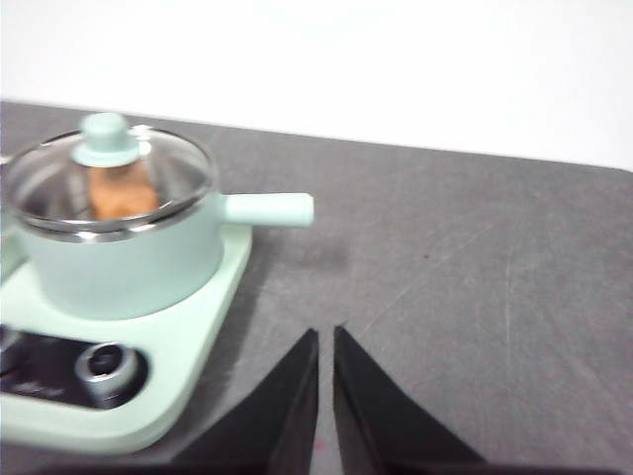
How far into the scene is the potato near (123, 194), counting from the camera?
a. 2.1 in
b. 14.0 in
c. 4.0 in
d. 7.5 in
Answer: b.
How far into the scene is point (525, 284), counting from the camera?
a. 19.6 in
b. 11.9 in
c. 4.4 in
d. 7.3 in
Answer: a.
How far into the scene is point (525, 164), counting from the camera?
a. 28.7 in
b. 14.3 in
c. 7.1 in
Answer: a.
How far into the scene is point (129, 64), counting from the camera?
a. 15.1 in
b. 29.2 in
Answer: b.
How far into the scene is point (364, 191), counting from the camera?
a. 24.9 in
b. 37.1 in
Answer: a.
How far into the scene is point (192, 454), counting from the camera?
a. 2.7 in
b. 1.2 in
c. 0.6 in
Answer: a.
